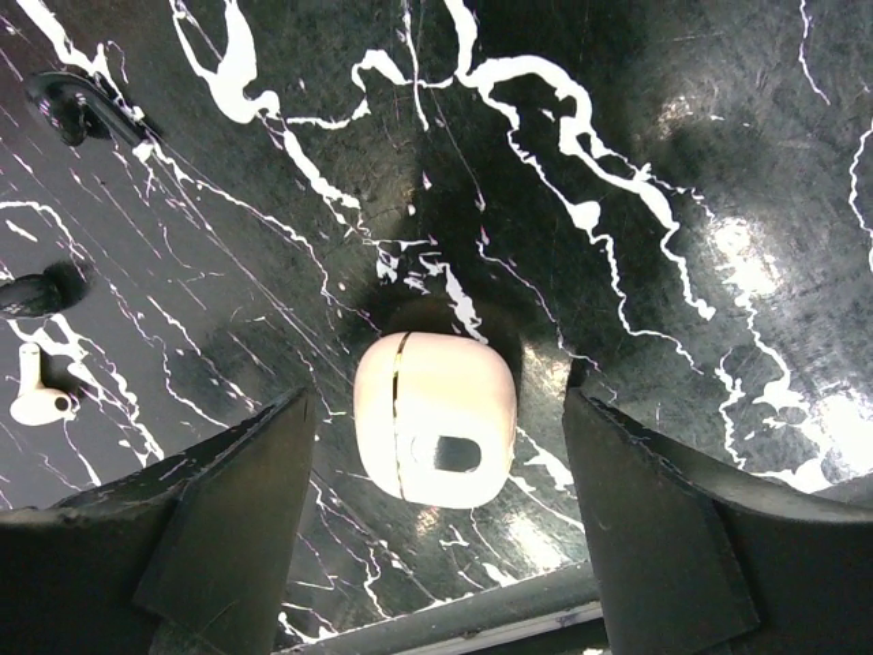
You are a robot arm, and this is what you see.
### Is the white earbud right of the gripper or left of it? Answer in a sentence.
I'm going with left.

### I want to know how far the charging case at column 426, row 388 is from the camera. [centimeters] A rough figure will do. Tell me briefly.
About 14 cm.

